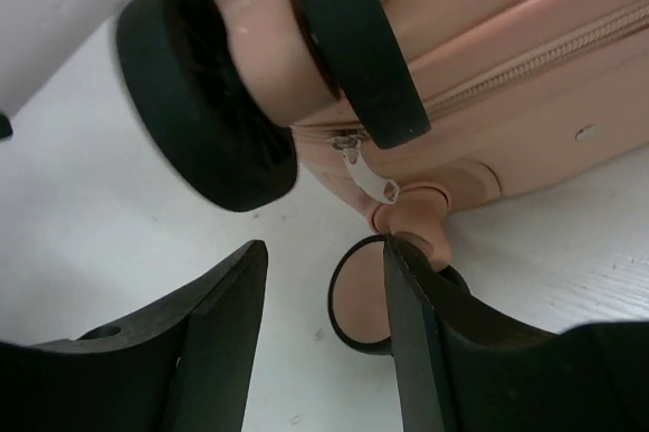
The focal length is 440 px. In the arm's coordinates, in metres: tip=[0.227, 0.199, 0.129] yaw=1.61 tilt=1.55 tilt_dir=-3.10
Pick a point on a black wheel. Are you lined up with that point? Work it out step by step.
Black wheel: pixel (204, 98)
Going straight down, the gripper lands at: (325, 247)
Offset right in the image ≈ 0.013 m (measured in the arm's xy plane; from this camera angle, the point appears left of the landing spot)
Offset up in the image ≈ -0.014 m (measured in the arm's xy plane; from this camera angle, the point appears above the landing spot)
Image right, in the arm's axes = (cos(yaw), sin(yaw)) = (cos(1.61), sin(1.61)) = (-0.039, 0.999)
Image up, in the arm's axes = (-sin(yaw), cos(yaw)) = (-0.999, -0.039)
Move = offset right × image right + offset up × image up = 0.013 × (-0.039, 0.999) + (-0.014) × (-0.999, -0.039) = (0.013, 0.014) m
New position = tip + move = (0.227, 0.199) + (0.013, 0.014) = (0.240, 0.213) m
Distance to move = √(0.013² + 0.014²) = 0.019 m
Lined up (within 0.02 m)? 0.019 < 0.02, so yes
